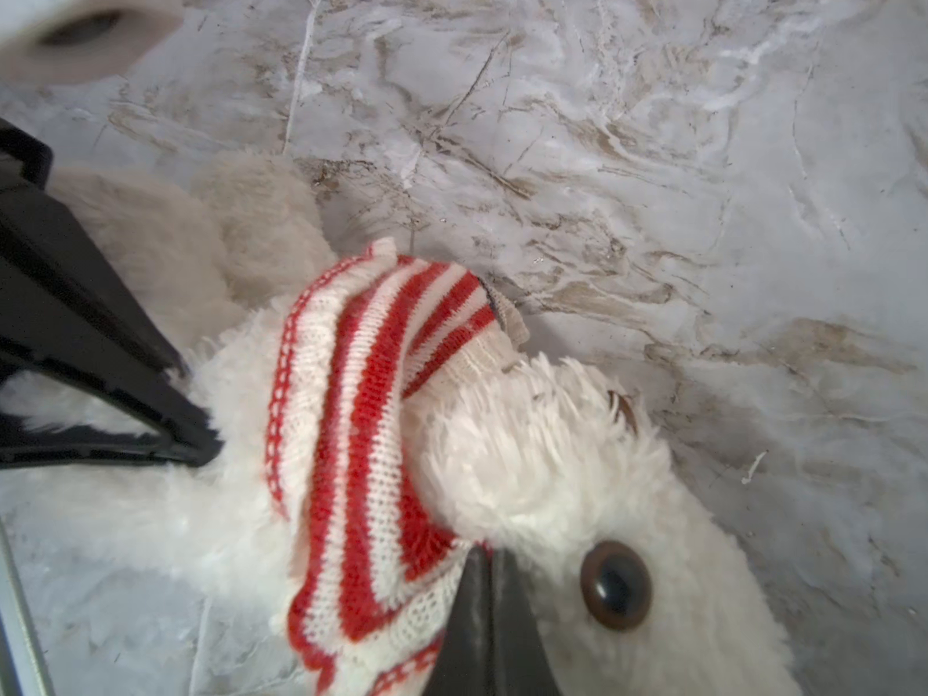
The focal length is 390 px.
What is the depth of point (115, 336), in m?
0.11
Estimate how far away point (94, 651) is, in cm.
18.4
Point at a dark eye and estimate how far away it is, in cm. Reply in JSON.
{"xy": [616, 586], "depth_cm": 8.1}
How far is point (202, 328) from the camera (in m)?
0.14
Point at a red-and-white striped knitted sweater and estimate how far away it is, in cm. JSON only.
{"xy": [392, 327], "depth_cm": 11.4}
